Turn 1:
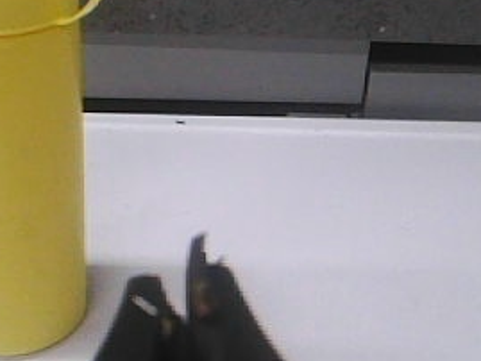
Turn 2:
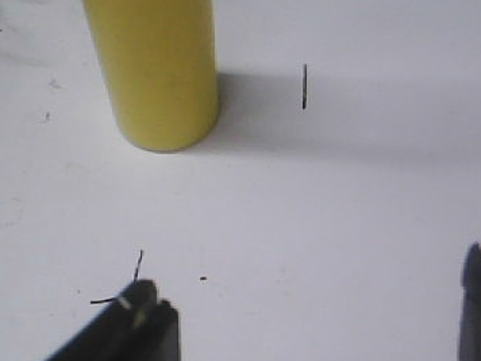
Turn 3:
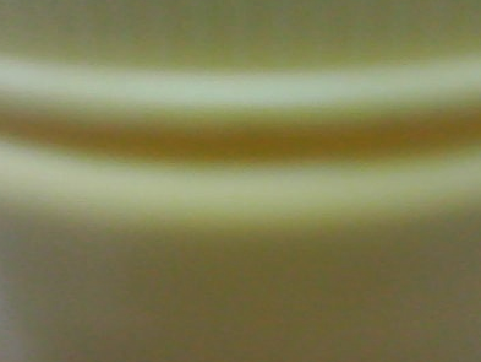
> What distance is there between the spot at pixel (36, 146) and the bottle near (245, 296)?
9.4 centimeters
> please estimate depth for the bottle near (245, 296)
9.6 centimeters
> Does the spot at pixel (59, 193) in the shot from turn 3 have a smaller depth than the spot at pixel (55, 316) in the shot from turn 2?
yes
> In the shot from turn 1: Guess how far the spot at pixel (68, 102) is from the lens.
32.1 centimeters
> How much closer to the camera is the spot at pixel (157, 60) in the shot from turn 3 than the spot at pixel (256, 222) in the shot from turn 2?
15.6 centimeters
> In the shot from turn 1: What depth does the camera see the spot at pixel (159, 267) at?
42.6 centimeters
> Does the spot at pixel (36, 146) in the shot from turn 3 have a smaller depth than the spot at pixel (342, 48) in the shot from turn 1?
yes
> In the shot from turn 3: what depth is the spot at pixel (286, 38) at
19.6 centimeters
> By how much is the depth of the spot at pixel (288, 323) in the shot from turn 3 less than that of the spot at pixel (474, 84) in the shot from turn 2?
33.3 centimeters
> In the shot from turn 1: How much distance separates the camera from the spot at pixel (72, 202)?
34.8 centimeters
